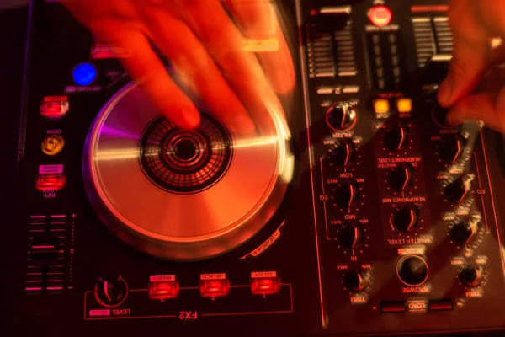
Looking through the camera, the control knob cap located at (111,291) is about 53.6 cm away.
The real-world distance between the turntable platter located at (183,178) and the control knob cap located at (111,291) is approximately 9.6 cm.
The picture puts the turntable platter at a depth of 55.9 cm.
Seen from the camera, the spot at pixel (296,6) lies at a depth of 62.0 cm.
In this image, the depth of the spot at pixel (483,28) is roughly 55.0 cm.
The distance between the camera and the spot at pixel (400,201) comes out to 55.9 cm.
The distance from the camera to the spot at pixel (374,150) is 57.2 cm.
